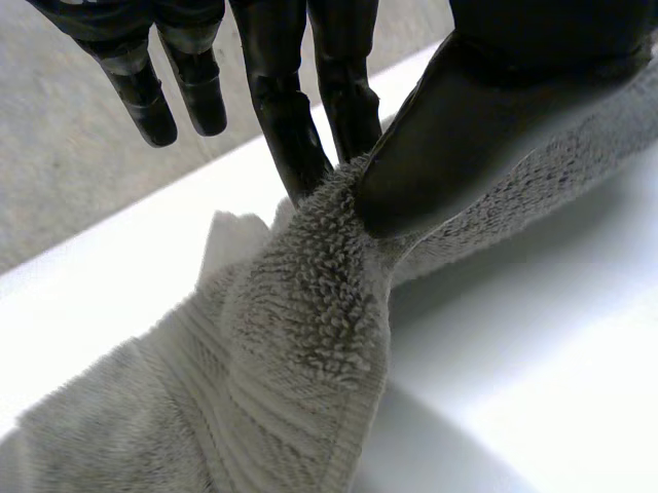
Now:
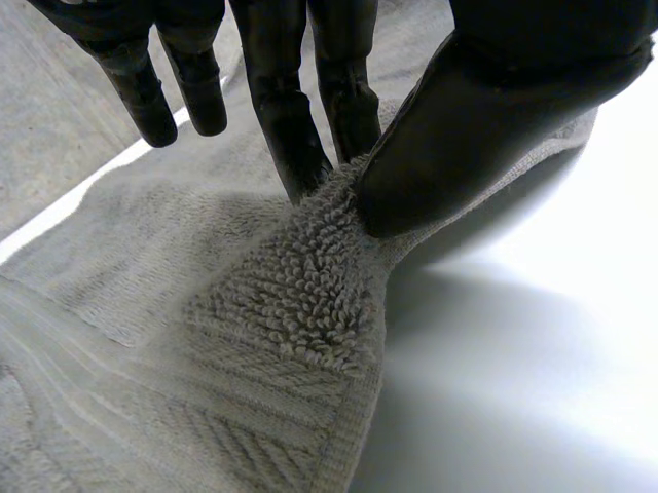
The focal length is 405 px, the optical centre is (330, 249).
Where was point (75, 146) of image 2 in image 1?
[174, 152]
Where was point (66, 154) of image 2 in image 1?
[165, 158]
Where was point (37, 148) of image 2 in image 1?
[145, 150]
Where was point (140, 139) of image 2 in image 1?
[227, 153]
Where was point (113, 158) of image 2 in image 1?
[201, 166]
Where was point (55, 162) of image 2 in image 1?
[155, 163]
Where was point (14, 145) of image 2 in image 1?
[129, 145]
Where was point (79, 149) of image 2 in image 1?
[176, 155]
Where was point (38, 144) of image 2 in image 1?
[146, 146]
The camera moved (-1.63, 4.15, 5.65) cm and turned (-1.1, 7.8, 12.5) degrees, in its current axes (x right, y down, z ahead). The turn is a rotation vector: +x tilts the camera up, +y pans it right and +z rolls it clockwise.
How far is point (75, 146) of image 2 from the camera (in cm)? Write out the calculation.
Match in image 1: (174, 152)
Lens distortion: small
Without the rotation = (174, 152) rotated by (1.1, -7.8, -12.5) degrees = (86, 182)
Shift in y = 182 - 146 = 36 px
Pixels from centre = 182 - 249 = -67 px
Depth = (focal length * move down - pixels from centre * move ahead) / shift = (405 * 4.15 - (-67) * 5.65) / 36 = (1680.75 - (-378.55)) / 36 = 2059.3 / 36 = 57.2 cm
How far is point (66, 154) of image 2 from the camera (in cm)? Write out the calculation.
Match in image 1: (165, 158)
Lens distortion: small
Without the rotation = (165, 158) rotated by (1.1, -7.8, -12.5) degrees = (78, 190)
Shift in y = 190 - 154 = 36 px
Pixels from centre = 190 - 249 = -59 px
Depth = (focal length * move down - pixels from centre * move ahead) / shift = (405 * 4.15 - (-59) * 5.65) / 36 = (1680.75 - (-333.35)) / 36 = 2014.1 / 36 = 55.9 cm
